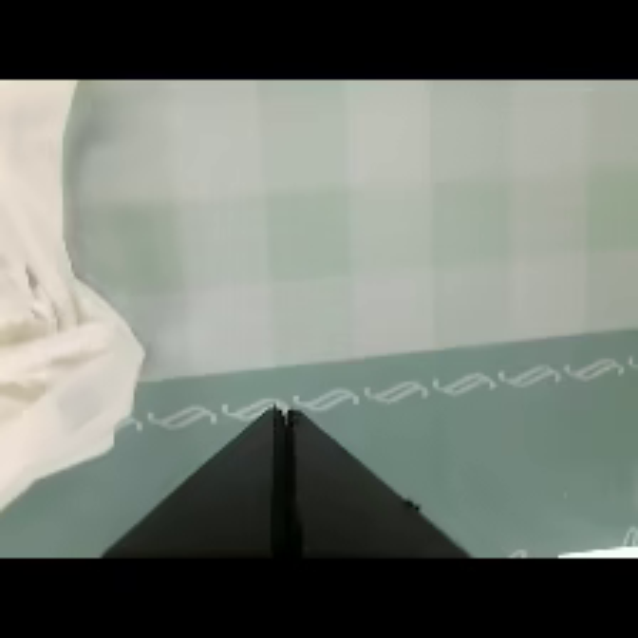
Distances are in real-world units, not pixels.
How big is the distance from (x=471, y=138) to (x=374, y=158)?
0.154 ft

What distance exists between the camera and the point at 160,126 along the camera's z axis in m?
0.297

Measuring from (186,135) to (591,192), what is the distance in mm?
195

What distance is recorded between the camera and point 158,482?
1.072 ft

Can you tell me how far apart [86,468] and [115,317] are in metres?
0.083

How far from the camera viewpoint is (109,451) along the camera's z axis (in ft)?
1.053

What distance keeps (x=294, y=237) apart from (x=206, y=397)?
86 mm

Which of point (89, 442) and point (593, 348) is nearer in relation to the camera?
point (89, 442)

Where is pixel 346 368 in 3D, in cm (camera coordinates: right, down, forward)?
(2.4, 1.9, 33.1)

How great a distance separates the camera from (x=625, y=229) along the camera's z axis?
1.111 feet

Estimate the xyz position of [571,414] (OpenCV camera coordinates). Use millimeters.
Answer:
(142, 44, 353)

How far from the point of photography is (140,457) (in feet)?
1.062

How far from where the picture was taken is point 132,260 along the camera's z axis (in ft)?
1.007

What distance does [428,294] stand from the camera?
330 mm

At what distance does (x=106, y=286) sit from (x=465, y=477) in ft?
0.659

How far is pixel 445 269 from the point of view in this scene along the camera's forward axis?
0.329 m

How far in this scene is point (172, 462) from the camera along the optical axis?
1.070 feet

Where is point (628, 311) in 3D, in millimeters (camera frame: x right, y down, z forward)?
(168, -9, 348)

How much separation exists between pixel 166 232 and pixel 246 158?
0.159ft
